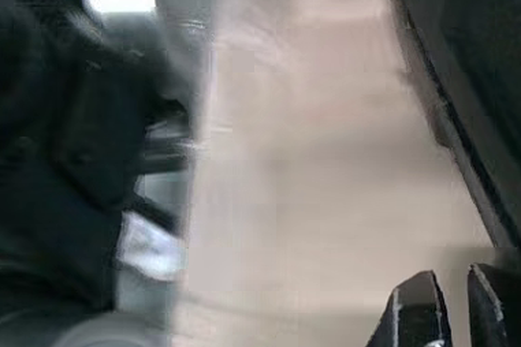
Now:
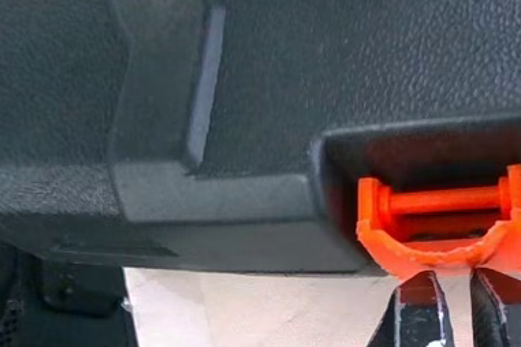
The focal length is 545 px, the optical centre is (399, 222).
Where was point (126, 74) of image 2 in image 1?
out of view
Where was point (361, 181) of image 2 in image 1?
moved
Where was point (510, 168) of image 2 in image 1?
moved
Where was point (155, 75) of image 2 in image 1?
out of view
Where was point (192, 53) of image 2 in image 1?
out of view
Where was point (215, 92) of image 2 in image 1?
out of view
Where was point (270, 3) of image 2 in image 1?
out of view
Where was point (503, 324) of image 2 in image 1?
on the gripper
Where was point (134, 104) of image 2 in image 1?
out of view
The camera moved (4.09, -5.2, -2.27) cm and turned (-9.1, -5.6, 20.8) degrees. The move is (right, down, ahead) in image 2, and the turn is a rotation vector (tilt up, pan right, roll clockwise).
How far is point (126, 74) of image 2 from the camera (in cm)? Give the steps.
In image 1: out of view, so can't triangulate
Depth ≈ 10.4 cm
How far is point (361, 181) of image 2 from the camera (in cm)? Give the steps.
In image 1: it moved, so can't triangulate
Depth ≈ 9.8 cm
